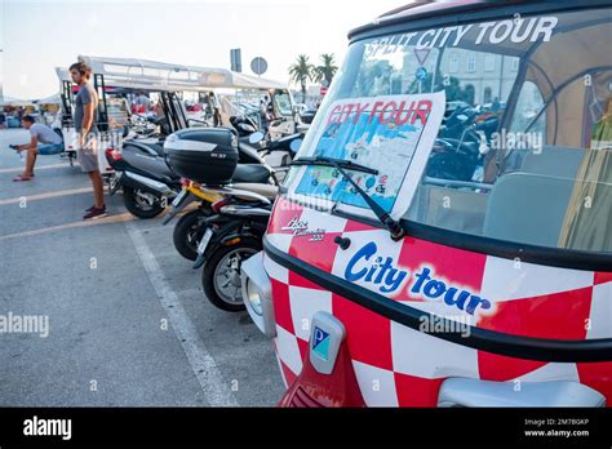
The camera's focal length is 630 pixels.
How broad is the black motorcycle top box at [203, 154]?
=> 0.45 metres.
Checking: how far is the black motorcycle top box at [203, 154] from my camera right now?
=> 3.81 metres.
